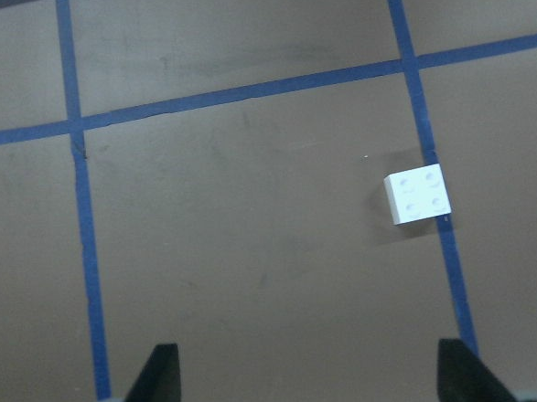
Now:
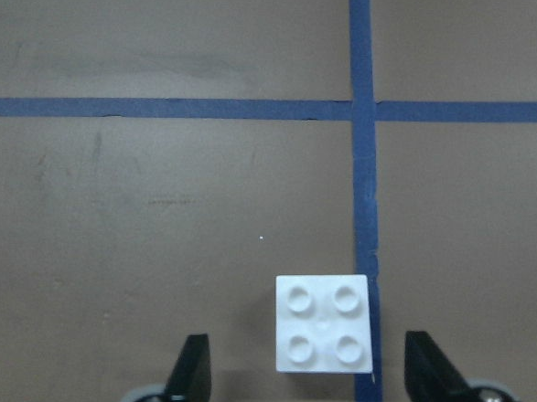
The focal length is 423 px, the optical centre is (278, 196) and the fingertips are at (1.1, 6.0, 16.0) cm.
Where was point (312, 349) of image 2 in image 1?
[419, 208]
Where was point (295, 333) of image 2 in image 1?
[407, 202]
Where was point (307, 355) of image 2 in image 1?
[417, 211]
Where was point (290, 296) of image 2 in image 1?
[400, 184]
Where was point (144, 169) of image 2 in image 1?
[281, 129]
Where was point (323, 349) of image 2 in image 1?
[424, 206]
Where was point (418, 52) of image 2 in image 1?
[436, 17]
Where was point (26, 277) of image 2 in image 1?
[229, 209]
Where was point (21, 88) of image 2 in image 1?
[178, 90]
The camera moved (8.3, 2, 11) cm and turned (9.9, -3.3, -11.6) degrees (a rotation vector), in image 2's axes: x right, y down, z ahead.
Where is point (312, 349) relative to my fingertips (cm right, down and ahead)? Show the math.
In image 1: (419, 208)
Lens distortion: small
With the camera's turn undone = (419, 208) rotated by (-9.9, 3.3, 11.6) degrees = (437, 315)
Parallax in x = 437 - 312 = 125 px
Pixels from centre = 437 - 278 = 159 px
Depth = (focal length · move right - pixels from centre · move ahead) / parallax = (423 · 8.3 - 159 · 11) / 125 = (3510.9 - 1749) / 125 = 1761.9 / 125 = 14.1 cm
Right of the camera = (x - centre x) · depth / focal length = (312 - 278) · 14.1 / 423 = 1.1 cm
Down from the camera = (y - centre y) · depth / focal length = (349 - 196) · 14.1 / 423 = 5.1 cm
Offset = (right, down, depth) - fingertips = (1.1, 5.1, 14.1) - (1.1, 6.0, 16.0) = (0.0, -0.9, -1.9) cm
Is that point where the fingertips would close? maybe
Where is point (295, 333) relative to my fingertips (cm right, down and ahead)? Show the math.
In image 1: (407, 202)
Lens distortion: small
With the camera's turn undone = (407, 202) rotated by (-9.9, 3.3, 11.6) degrees = (426, 306)
Parallax in x = 426 - 295 = 131 px
Pixels from centre = 426 - 278 = 148 px
Depth = (focal length · move right - pixels from centre · move ahead) / parallax = (423 · 8.3 - 148 · 11) / 131 = (3510.9 - 1628) / 131 = 1882.9 / 131 = 14.4 cm
Right of the camera = (x - centre x) · depth / focal length = (295 - 278) · 14.4 / 423 = 0.6 cm
Down from the camera = (y - centre y) · depth / focal length = (333 - 196) · 14.4 / 423 = 4.7 cm
Offset = (right, down, depth) - fingertips = (0.6, 4.7, 14.4) - (1.1, 6.0, 16.0) = (-0.5, -1.3, -1.6) cm
Is that point where the fingertips would close? maybe
